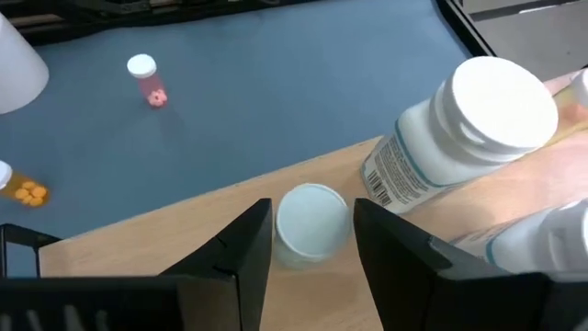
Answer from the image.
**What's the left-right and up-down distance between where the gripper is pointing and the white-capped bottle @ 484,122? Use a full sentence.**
The planar move that aligns the end effector with the white-capped bottle @ 484,122 is 2.2in right and 1.3in up.

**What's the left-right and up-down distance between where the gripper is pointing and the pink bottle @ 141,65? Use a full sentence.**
The planar move that aligns the end effector with the pink bottle @ 141,65 is 6.3in left and 1.7in up.

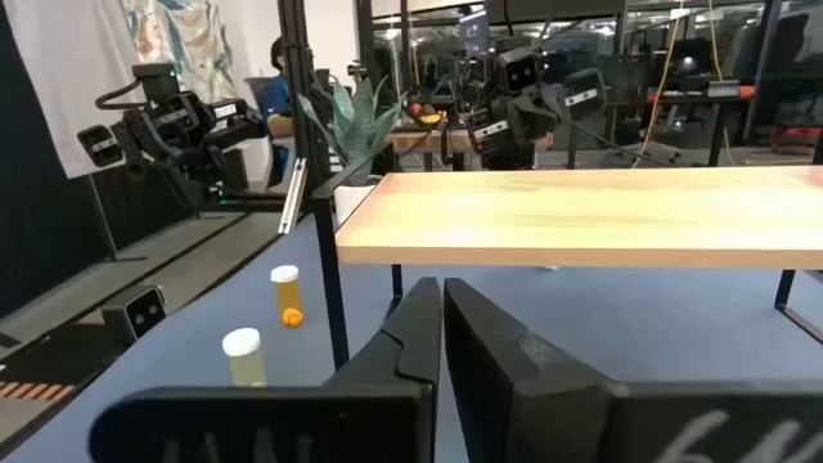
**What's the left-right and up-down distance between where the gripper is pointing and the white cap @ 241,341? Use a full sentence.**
The planar move that aligns the end effector with the white cap @ 241,341 is 5.7in left and 5.7in down.

